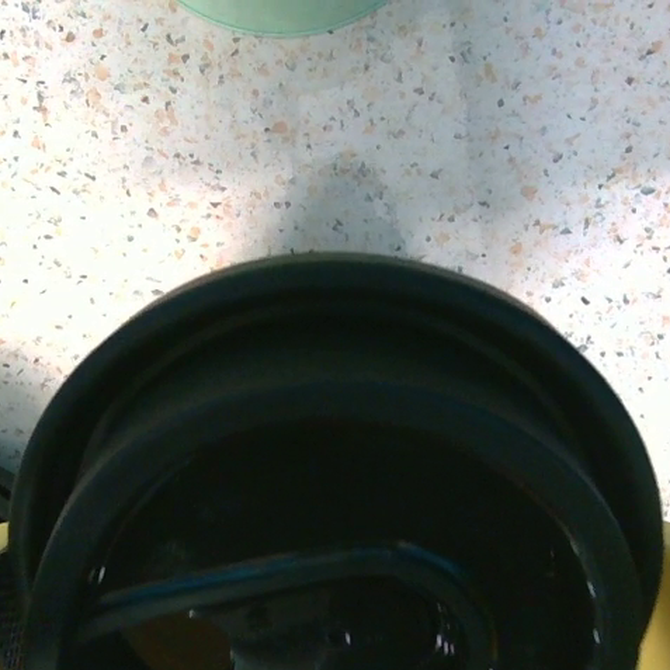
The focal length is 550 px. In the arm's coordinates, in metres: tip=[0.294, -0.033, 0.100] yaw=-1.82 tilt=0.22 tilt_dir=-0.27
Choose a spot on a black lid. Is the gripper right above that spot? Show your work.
Black lid: at (335, 465)
Going straight down, the gripper lands at: (330, 547)
Error right in the image ≈ 0.000 m
Error up in the image ≈ 0.029 m
Image right, in the arm's axes = (cos(yaw), sin(yaw)) = (cos(-1.82), sin(-1.82)) = (-0.247, -0.969)
Image up, in the arm's axes = (-sin(yaw), cos(yaw)) = (0.969, -0.247)
Move = error right × image right + error up × image up = 0.000 × (-0.247, -0.969) + 0.029 × (0.969, -0.247) = (0.028, -0.007) m
Target = tip + move = (0.294, -0.033) + (0.028, -0.007) = (0.322, -0.040) m
Length of the move = √(0.028² + (-0.007)²) = 0.029 m
Lined up (within 0.02 m)? 0.029 ≥ 0.02, so no
